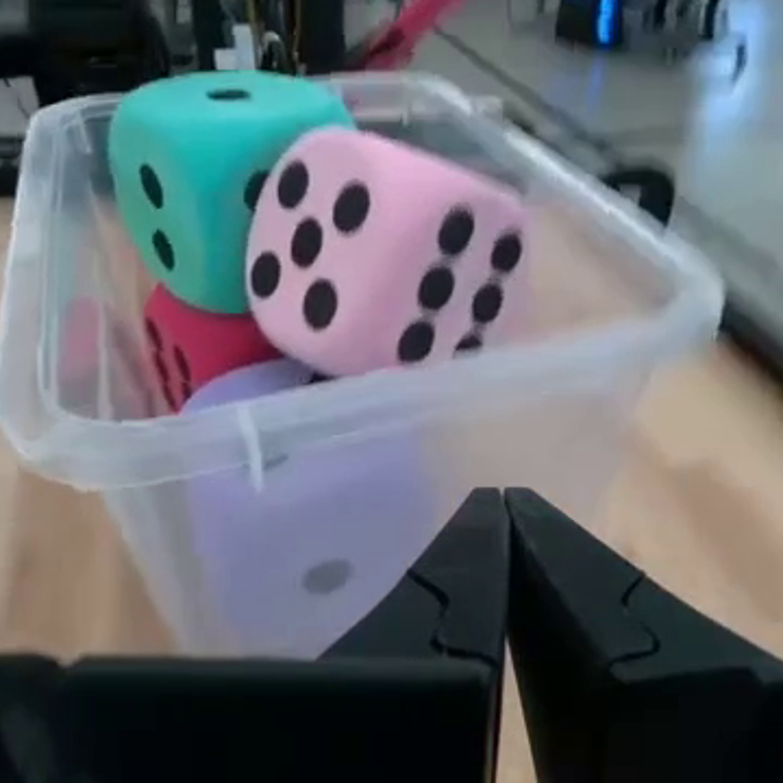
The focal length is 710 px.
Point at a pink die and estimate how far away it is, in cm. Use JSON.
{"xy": [383, 242], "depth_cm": 21.9}
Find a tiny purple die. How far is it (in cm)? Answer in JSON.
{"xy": [320, 575], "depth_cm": 23.9}
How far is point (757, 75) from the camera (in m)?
4.347
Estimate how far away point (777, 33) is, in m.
5.060
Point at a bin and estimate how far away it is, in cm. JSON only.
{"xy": [331, 468], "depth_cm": 20.6}
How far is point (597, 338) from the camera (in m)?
0.176
